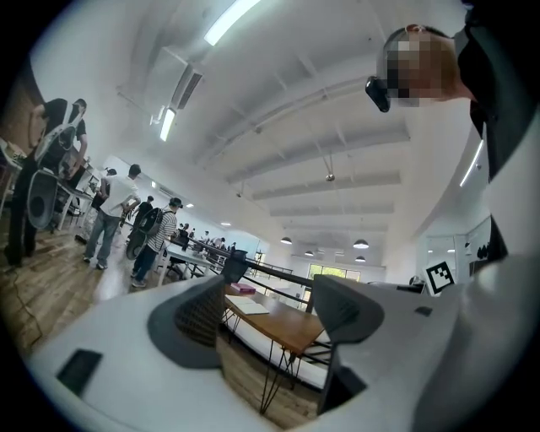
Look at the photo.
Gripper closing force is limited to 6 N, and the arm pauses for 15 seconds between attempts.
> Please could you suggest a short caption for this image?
Gripper's view of a busy, bright room
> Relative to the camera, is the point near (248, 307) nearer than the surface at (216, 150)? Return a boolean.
true
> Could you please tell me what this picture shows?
It is a wide-angle view from a gripper in a bright, white-ceilinged room, with a wooden table ahead and several people standing to the left.
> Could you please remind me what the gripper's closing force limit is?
The gripper's closing force is limited to 6 N.
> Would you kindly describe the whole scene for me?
A fisheye camera looks out past the gripper's two dark fingers towards a brown wooden table with thin dark legs. Several people stand on the wood-look floor to the left, some with bags or backpacks, and a person with a pixelated face leans in at the upper right. The ceiling is white with beams, bright strip lights and hanging lamps, and a black-and-white square marker is visible on the right.
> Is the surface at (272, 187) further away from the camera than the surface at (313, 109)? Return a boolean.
true
